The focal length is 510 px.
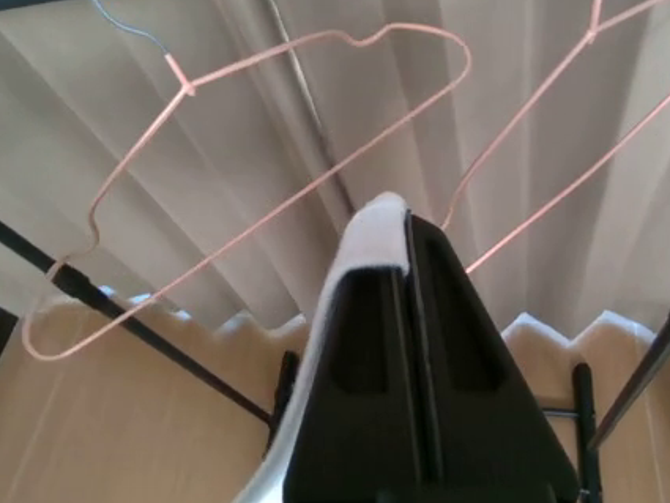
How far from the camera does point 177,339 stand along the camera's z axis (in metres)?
1.678

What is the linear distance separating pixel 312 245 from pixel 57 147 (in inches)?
20.13

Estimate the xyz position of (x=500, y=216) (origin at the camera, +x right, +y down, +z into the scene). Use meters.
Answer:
(0.307, -0.064, 0.936)

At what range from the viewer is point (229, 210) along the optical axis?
102.2 cm

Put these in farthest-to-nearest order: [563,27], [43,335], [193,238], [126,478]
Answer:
1. [43,335]
2. [126,478]
3. [193,238]
4. [563,27]

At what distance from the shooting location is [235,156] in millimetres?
869

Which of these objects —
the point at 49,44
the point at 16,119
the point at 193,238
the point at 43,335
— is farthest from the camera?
the point at 43,335

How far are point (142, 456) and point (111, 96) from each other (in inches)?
43.09

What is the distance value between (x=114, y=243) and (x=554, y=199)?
0.934 meters

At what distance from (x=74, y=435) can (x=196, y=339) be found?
18.02 inches

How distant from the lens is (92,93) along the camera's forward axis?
0.809m

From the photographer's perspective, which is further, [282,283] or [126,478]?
[126,478]

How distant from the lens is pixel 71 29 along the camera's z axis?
0.710m

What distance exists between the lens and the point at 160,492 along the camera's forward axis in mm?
1416

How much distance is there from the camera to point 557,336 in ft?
4.375

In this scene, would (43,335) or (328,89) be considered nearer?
(328,89)

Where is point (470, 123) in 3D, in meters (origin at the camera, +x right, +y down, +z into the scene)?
(0.195, -0.183, 0.728)

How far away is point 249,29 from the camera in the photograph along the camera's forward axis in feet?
2.021

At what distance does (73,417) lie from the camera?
1.636 m

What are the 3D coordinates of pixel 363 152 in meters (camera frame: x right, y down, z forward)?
(0.044, -0.150, 0.774)

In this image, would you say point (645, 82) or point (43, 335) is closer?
point (645, 82)

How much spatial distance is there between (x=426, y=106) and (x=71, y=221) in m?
0.842

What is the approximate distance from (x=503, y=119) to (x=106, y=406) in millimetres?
1469
